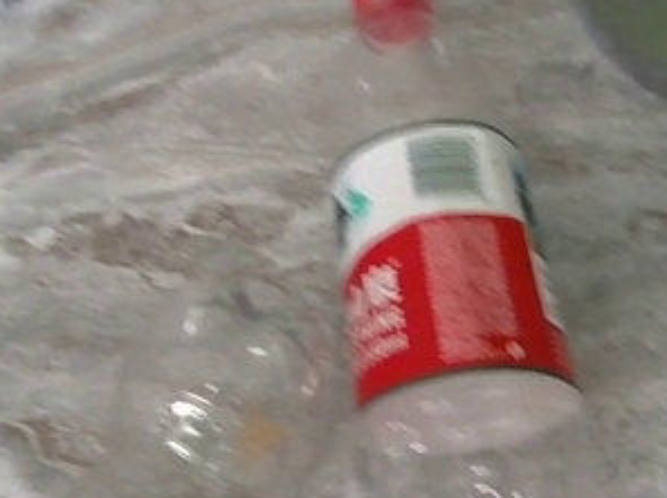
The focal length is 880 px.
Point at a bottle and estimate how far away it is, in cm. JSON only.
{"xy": [454, 324], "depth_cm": 24.8}
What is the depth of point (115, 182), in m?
0.42
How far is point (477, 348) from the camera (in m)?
0.24
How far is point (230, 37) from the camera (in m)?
0.45
